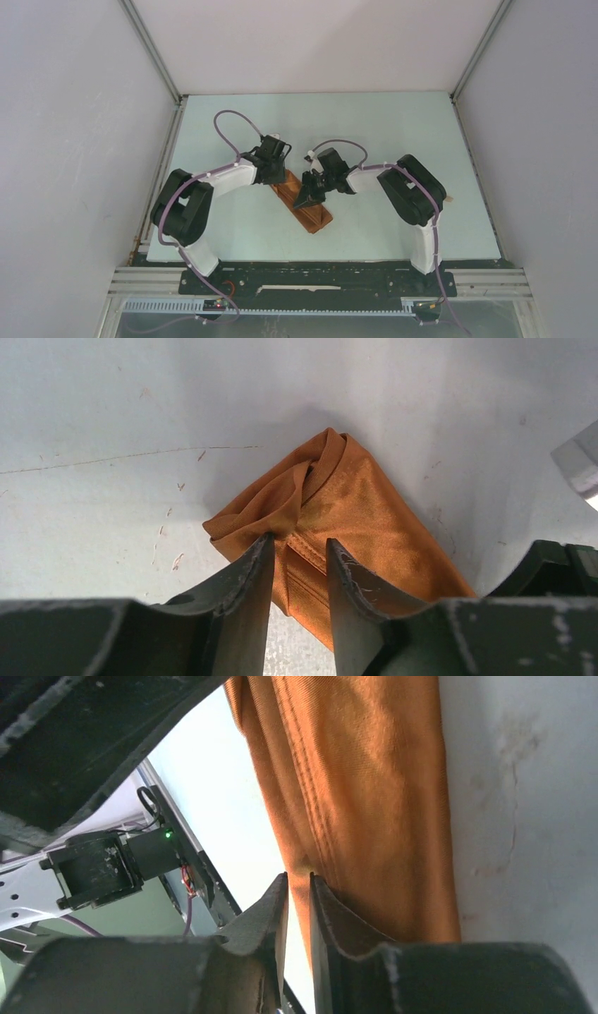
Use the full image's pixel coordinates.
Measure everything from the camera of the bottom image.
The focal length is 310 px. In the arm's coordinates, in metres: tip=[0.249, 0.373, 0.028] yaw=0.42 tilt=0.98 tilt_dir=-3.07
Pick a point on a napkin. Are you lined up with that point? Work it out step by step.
Napkin: pixel (366, 782)
Spot straight below the gripper: (301, 877)
Gap right in the picture ≈ 0.031 m
Gap up in the picture ≈ 0.060 m
Picture right, in the arm's axes = (cos(yaw), sin(yaw)) = (cos(0.42), sin(0.42)) = (0.913, 0.408)
Picture up, in the arm's axes = (-sin(yaw), cos(yaw)) = (-0.408, 0.913)
Move = gap right · picture right + gap up · picture up = 0.031 · (0.913, 0.408) + 0.060 · (-0.408, 0.913) = (0.004, 0.067) m
Goal = tip + move = (0.249, 0.373) + (0.004, 0.067) = (0.253, 0.440) m
Length of the move = √(0.004² + 0.067²) = 0.067 m
Lined up (within 0.02 m)? 0.067 ≥ 0.02, so no
